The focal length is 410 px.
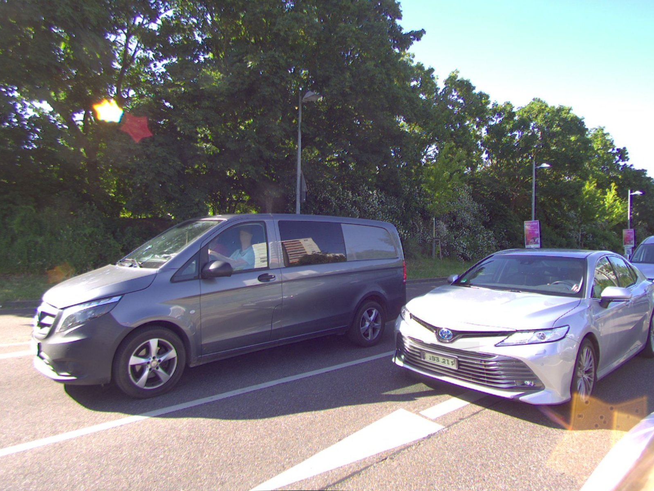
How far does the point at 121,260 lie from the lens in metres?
5.09

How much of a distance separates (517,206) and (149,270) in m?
36.2

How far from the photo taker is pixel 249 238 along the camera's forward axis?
201 inches

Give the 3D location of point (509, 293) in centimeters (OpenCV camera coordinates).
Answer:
(189, 48, 431)

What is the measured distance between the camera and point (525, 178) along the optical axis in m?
31.2

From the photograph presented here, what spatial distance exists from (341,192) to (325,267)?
58.5ft

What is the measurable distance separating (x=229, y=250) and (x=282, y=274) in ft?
4.01

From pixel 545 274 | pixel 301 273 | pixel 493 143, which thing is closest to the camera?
pixel 301 273

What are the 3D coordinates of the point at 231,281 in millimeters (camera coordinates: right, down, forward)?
(-1063, 384, 4454)

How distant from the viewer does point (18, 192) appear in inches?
518

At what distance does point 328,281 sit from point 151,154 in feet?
27.5

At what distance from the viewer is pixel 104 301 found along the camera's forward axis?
3677 millimetres

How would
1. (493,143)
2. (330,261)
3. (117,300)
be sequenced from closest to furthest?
(117,300) < (330,261) < (493,143)

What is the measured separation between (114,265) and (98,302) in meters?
1.20

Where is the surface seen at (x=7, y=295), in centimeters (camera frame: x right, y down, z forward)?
(-748, 113, 913)

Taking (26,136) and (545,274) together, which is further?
(26,136)

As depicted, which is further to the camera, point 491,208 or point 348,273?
point 491,208

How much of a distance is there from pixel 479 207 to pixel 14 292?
27187mm

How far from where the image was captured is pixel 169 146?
40.3 feet

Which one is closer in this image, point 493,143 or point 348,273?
point 348,273

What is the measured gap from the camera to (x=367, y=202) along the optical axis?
835 inches

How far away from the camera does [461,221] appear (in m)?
26.6

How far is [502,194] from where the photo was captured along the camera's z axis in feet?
109
